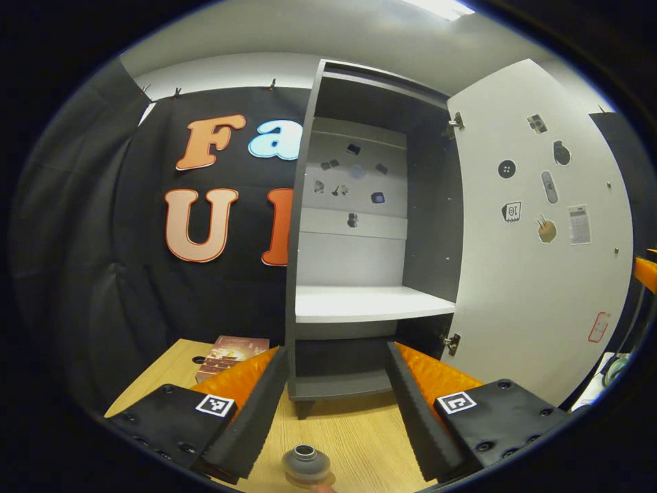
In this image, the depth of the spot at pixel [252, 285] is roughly 73cm.
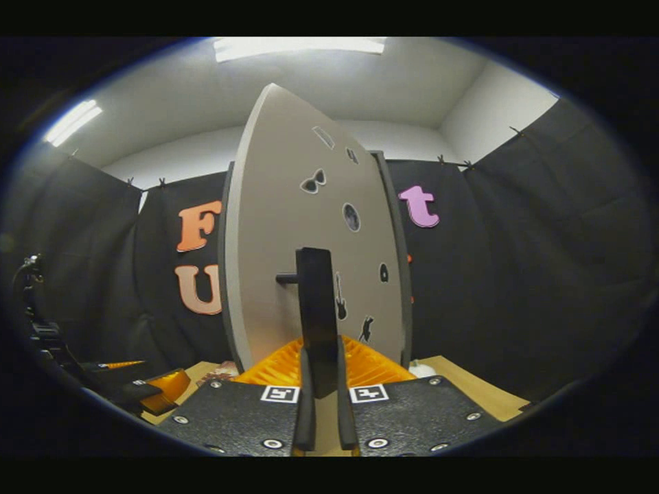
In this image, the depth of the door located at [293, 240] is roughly 16cm.
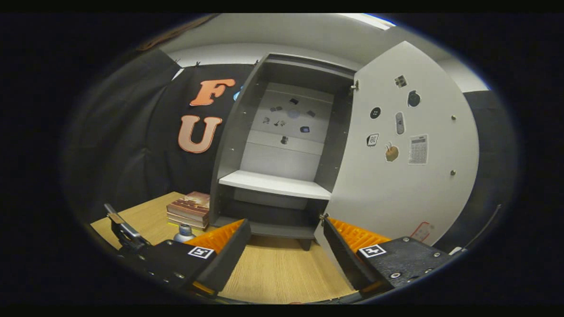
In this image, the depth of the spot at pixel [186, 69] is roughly 47cm.
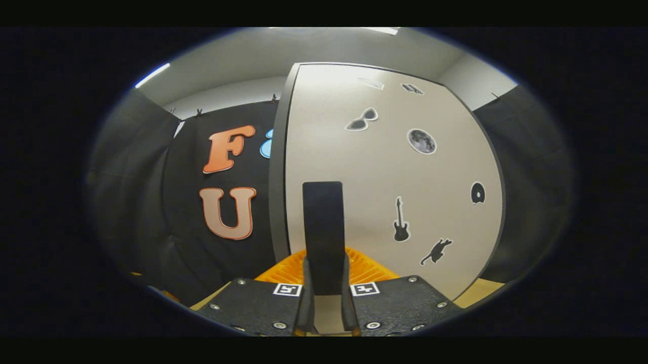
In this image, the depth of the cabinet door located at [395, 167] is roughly 17cm.
